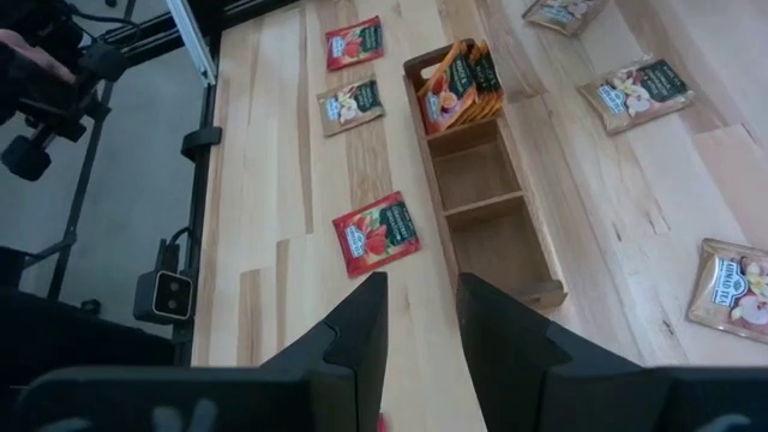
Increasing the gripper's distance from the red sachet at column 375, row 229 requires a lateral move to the right.
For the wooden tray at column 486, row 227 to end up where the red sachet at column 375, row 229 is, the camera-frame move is 9.8 cm left, 0.3 cm down and 3.9 cm forward.
